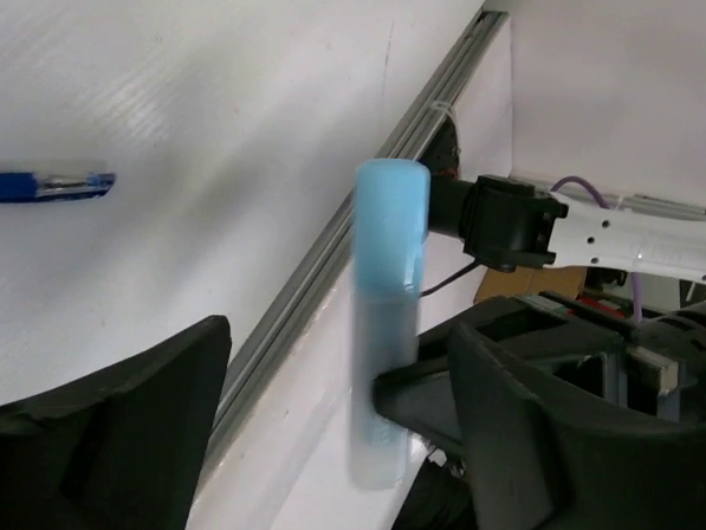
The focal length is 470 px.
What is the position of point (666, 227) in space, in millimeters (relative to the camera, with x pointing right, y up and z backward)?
(287, 34, -420)

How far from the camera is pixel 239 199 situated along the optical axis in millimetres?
309

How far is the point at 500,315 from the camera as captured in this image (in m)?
0.19

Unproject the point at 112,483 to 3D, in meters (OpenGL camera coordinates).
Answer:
(-0.041, -0.038, -0.079)

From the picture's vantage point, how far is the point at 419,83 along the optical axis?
47.2cm

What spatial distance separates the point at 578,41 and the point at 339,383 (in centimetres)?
52.0

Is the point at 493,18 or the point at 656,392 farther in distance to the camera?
the point at 493,18

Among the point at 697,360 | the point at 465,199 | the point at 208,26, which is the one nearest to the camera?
the point at 697,360

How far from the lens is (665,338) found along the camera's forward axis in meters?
0.19

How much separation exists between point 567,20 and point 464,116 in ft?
0.59

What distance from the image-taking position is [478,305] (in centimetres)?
19.9

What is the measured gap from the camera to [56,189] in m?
0.21

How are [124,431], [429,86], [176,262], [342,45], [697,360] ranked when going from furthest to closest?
1. [429,86]
2. [342,45]
3. [176,262]
4. [697,360]
5. [124,431]

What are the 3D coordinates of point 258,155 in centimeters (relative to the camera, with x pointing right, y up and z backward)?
(-6.3, 7.3, -31.3)

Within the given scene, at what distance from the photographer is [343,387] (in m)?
0.51

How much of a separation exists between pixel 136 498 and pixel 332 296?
1.128 feet

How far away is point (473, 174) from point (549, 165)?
0.628 ft

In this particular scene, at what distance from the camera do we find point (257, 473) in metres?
0.41

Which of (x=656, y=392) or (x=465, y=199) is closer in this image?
(x=656, y=392)

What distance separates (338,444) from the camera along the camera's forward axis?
0.54m

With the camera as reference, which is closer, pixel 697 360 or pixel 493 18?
pixel 697 360

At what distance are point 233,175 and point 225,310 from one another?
9.4 cm

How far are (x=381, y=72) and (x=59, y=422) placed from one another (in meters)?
0.40
